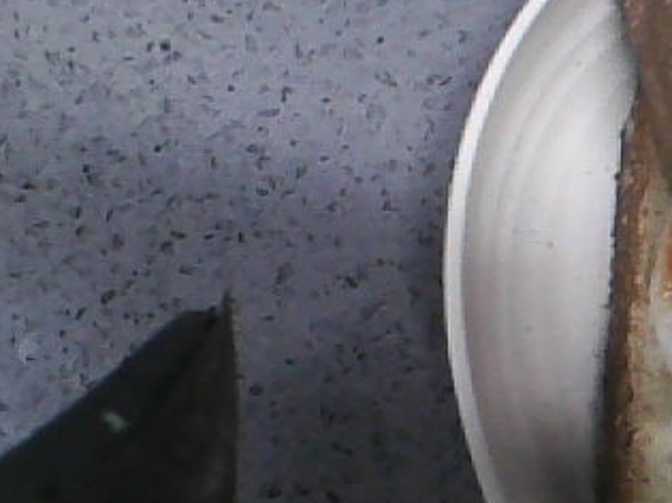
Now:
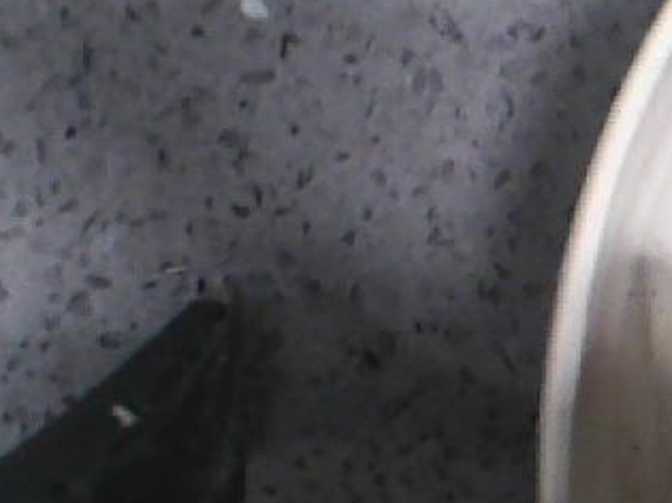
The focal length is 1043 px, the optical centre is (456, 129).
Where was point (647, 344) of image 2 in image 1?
[530, 265]
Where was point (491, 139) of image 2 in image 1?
[421, 144]
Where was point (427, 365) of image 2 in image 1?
[388, 282]
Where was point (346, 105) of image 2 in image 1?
[328, 127]
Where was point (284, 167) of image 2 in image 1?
[292, 164]
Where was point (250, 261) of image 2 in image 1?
[273, 219]
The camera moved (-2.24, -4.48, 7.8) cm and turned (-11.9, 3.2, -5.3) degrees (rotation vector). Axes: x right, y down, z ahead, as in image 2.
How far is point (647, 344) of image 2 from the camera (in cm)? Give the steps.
Same point in image 1: (530, 265)
Lens distortion: small
With the camera's turn undone = (530, 265) rotated by (11.9, -3.2, 5.3) degrees = (468, 51)
Disparity in y = 51 - 344 = -293 px
Pixels from centre = 51 - 129 = -78 px
Depth = (focal length × move down - pixels from centre × move ahead) / disparity = (1043 × (-4.48) - (-78) × 7.8) / (-293) = (-4672.64 - (-608.4)) / (-293) = -4064.24 / (-293) = 13.9 cm
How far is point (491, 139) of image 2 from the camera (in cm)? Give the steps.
Same point in image 1: (421, 144)
Lens distortion: small
With the camera's turn undone = (421, 144) rotated by (11.9, -3.2, 5.3) degrees = (370, -81)
Disparity in y = -81 - 139 = -220 px
Pixels from centre = -81 - 129 = -210 px
Depth = (focal length × move down - pixels from centre × move ahead) / disparity = (1043 × (-4.48) - (-210) × 7.8) / (-220) = (-4672.64 - (-1638)) / (-220) = -3034.64 / (-220) = 13.8 cm
